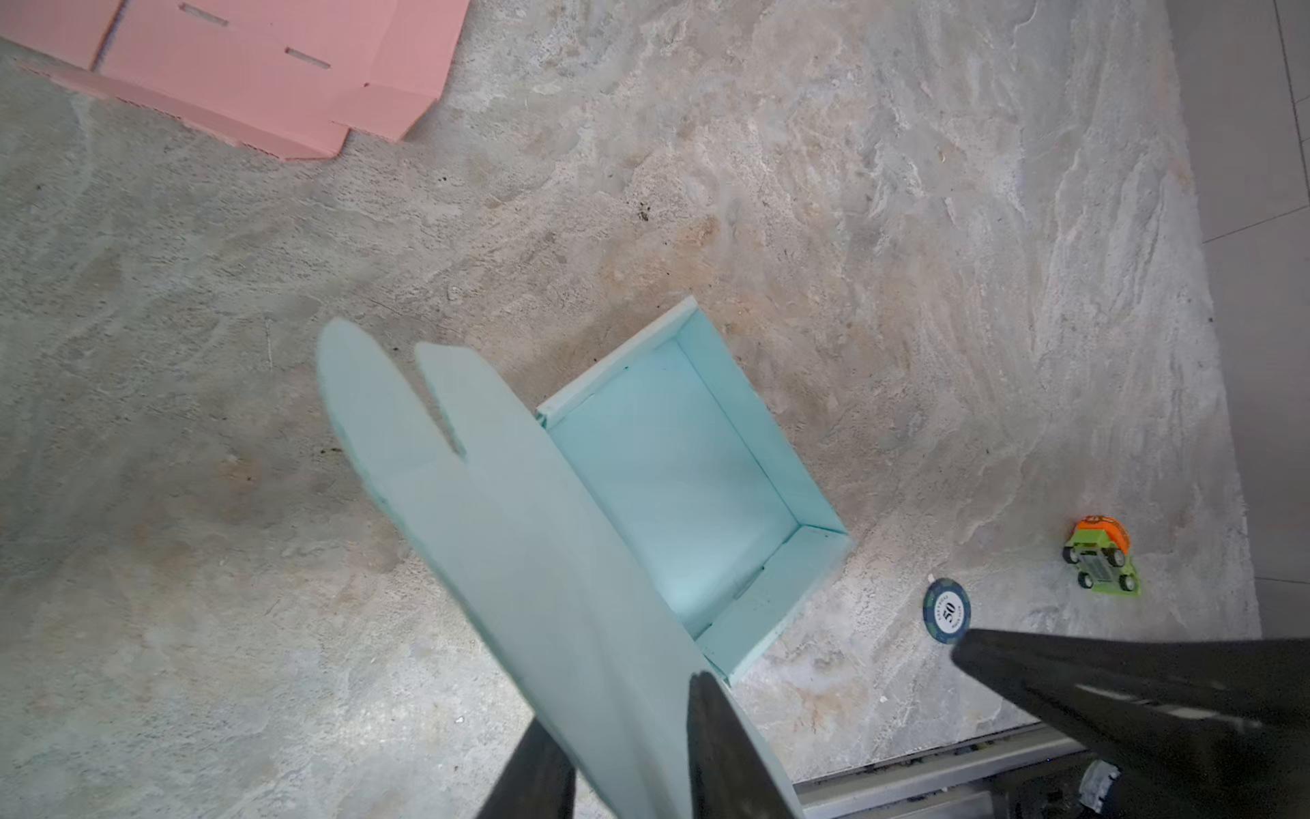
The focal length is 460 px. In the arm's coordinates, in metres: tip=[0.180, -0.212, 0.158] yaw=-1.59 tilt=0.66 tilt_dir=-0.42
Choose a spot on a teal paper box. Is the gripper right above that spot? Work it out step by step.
Teal paper box: at (673, 483)
Where the gripper would land: (541, 580)
Error right in the picture ≈ 0.074 m
Error up in the picture ≈ 0.047 m
Picture right, in the arm's axes = (cos(yaw), sin(yaw)) = (cos(-1.59), sin(-1.59)) = (-0.019, -1.000)
Picture up, in the arm's axes = (-sin(yaw), cos(yaw)) = (1.000, -0.019)
Move = error right × picture right + error up × picture up = 0.074 × (-0.019, -1.000) + 0.047 × (1.000, -0.019) = (0.046, -0.075) m
New position = tip + move = (0.180, -0.212) + (0.046, -0.075) = (0.226, -0.287) m
Distance to move = √(0.046² + (-0.075)²) = 0.088 m
Lined up (within 0.02 m)? 0.088 ≥ 0.02, so no
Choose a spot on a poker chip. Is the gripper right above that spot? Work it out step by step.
Poker chip: at (947, 610)
Where the gripper would land: (541, 580)
Error right in the picture ≈ 0.277 m
Error up in the picture ≈ -0.033 m
Picture right, in the arm's axes = (cos(yaw), sin(yaw)) = (cos(-1.59), sin(-1.59)) = (-0.019, -1.000)
Picture up, in the arm's axes = (-sin(yaw), cos(yaw)) = (1.000, -0.019)
Move = error right × picture right + error up × picture up = 0.277 × (-0.019, -1.000) + (-0.033) × (1.000, -0.019) = (-0.038, -0.276) m
New position = tip + move = (0.180, -0.212) + (-0.038, -0.276) = (0.142, -0.488) m
Distance to move = √((-0.038)² + (-0.276)²) = 0.279 m
Lined up (within 0.02 m)? 0.279 ≥ 0.02, so no
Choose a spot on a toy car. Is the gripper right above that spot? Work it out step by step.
Toy car: at (1103, 559)
Where the gripper would land: (541, 580)
Error right in the picture ≈ 0.409 m
Error up in the picture ≈ -0.002 m
Picture right, in the arm's axes = (cos(yaw), sin(yaw)) = (cos(-1.59), sin(-1.59)) = (-0.019, -1.000)
Picture up, in the arm's axes = (-sin(yaw), cos(yaw)) = (1.000, -0.019)
Move = error right × picture right + error up × picture up = 0.409 × (-0.019, -1.000) + (-0.002) × (1.000, -0.019) = (-0.010, -0.409) m
New position = tip + move = (0.180, -0.212) + (-0.010, -0.409) = (0.170, -0.621) m
Distance to move = √((-0.010)² + (-0.409)²) = 0.409 m
Lined up (within 0.02 m)? 0.409 ≥ 0.02, so no
